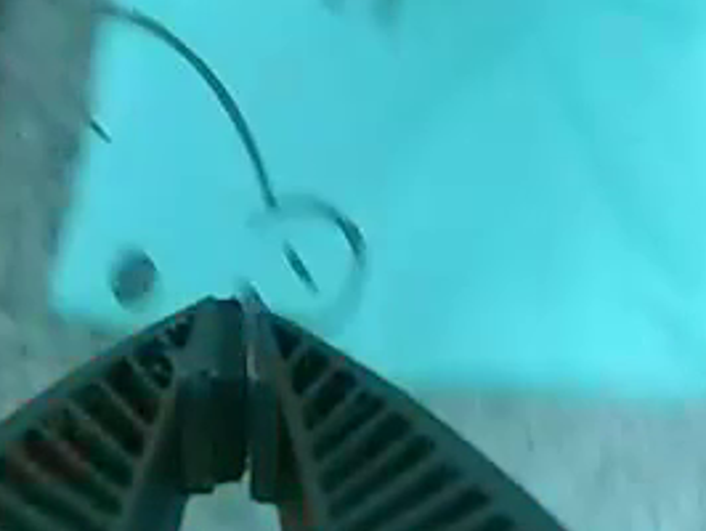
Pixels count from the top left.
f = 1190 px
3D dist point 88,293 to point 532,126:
10.3 cm
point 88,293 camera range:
23.0 cm
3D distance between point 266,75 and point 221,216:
3.3 cm
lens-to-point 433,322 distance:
25.4 cm
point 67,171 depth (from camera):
27.2 cm
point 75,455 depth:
11.0 cm
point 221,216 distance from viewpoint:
24.2 cm
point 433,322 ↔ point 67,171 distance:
9.1 cm
